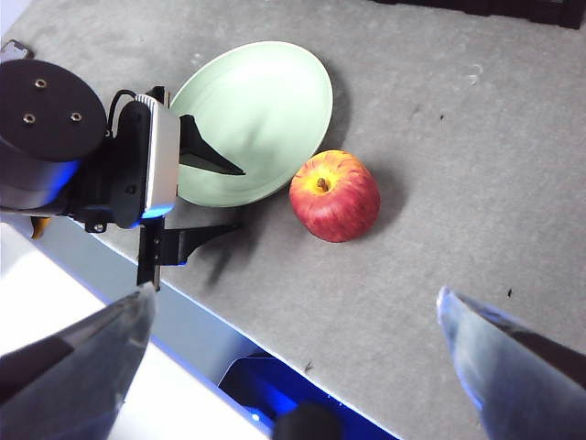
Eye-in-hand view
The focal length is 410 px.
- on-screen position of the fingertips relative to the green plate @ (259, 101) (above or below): Below
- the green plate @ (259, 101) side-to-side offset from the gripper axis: Left by 2 inches
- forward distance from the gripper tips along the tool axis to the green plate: 14 inches
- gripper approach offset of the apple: 7 inches
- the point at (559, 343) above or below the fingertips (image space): Below
